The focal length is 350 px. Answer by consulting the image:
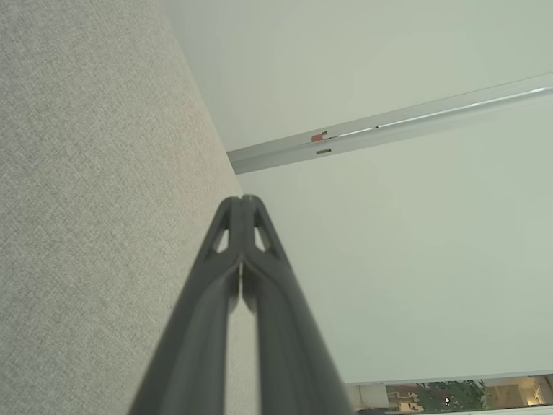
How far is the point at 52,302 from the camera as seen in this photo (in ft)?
0.580

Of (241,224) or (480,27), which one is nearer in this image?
(241,224)

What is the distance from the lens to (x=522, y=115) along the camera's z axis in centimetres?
75.3

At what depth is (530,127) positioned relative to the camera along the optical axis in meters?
0.767

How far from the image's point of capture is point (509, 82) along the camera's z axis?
2.354 ft

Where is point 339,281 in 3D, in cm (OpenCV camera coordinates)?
(18.1, 21.5, 108.0)

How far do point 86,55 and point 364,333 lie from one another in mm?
1197

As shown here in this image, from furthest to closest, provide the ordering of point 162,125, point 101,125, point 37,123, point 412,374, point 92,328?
1. point 412,374
2. point 162,125
3. point 101,125
4. point 92,328
5. point 37,123

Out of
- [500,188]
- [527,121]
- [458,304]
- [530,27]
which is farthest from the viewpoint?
[458,304]

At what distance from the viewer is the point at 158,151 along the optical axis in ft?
0.968

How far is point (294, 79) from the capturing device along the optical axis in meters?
0.726

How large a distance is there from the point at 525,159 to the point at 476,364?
74.1 centimetres

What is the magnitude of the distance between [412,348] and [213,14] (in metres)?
1.173

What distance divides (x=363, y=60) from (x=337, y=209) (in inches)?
14.57

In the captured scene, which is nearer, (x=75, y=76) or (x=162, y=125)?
(x=75, y=76)

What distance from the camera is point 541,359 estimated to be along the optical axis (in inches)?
46.62

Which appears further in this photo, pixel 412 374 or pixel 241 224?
pixel 412 374

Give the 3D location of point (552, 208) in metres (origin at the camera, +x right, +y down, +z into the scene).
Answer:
(0.634, 0.000, 0.879)

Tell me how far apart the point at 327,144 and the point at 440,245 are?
41.8cm

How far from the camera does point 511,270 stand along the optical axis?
996 mm

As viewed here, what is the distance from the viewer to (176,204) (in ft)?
1.020

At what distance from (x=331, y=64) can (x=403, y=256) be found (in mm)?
563

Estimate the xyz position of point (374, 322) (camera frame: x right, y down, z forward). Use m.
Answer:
(0.307, 0.365, 1.182)
